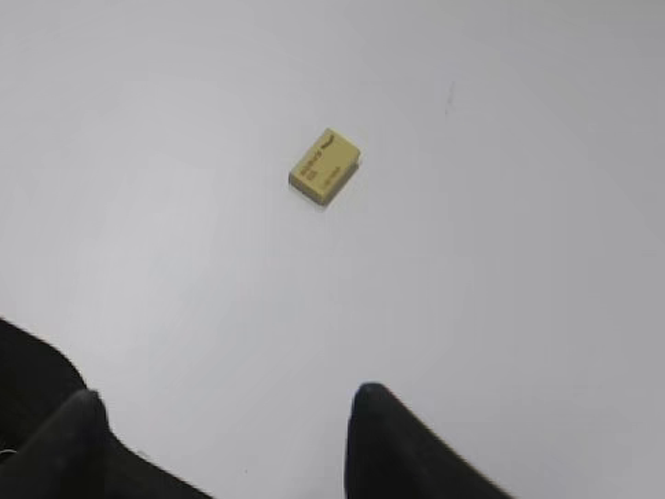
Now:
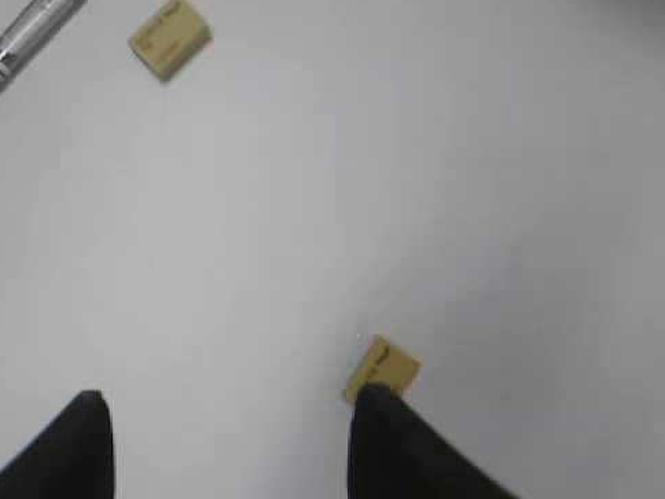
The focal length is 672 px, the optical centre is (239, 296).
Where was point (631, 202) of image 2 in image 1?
[534, 55]
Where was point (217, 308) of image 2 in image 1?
[182, 101]
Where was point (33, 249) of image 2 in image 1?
[25, 40]
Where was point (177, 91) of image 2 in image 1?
out of view
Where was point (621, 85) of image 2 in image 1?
out of view
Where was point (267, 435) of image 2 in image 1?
[214, 208]
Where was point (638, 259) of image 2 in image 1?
[540, 96]
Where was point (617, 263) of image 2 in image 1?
[524, 97]
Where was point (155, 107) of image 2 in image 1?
out of view
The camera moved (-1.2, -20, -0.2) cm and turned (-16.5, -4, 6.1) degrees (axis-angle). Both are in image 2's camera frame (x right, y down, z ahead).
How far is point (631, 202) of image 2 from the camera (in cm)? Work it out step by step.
Match in image 1: (534, 55)
Lens distortion: small
Without the rotation = (534, 55) rotated by (16.5, 4, -6.1) degrees = (606, -254)
Shift in y = -254 - 202 = -456 px
Pixels from centre = -254 - 296 = -550 px
Depth = (focal length * move down - pixels from centre * move ahead) / shift = (672 * (-20) - (-550) * (-0.2)) / (-456) = (-13440 - 110) / (-456) = -13550 / (-456) = 29.7 cm
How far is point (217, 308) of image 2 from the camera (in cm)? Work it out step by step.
Match in image 1: (182, 101)
Lens distortion: small
Without the rotation = (182, 101) rotated by (16.5, 4, -6.1) degrees = (190, -127)
Shift in y = -127 - 308 = -435 px
Pixels from centre = -127 - 296 = -423 px
Depth = (focal length * move down - pixels from centre * move ahead) / shift = (672 * (-20) - (-423) * (-0.2)) / (-435) = (-13440 - 84.6) / (-435) = -13524.6 / (-435) = 31.1 cm
